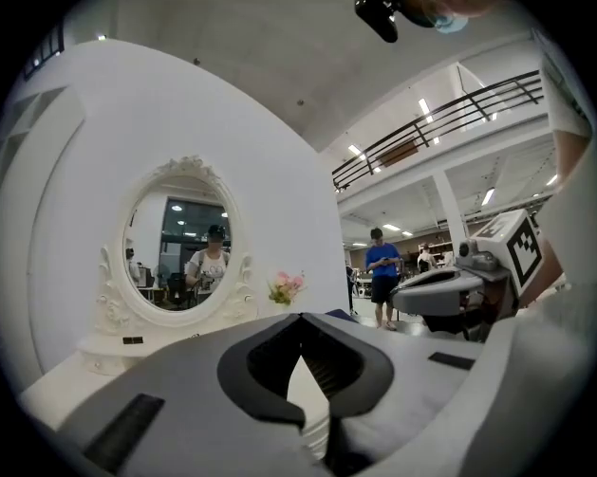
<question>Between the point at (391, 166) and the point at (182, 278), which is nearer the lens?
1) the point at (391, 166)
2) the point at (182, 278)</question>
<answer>2</answer>
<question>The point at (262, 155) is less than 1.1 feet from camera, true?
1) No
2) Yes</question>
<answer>1</answer>
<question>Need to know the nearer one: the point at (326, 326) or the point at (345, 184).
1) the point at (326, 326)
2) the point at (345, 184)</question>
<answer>1</answer>
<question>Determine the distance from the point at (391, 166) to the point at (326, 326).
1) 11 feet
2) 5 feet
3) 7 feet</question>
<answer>1</answer>
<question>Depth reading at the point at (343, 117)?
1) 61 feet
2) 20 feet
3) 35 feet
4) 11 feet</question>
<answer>4</answer>
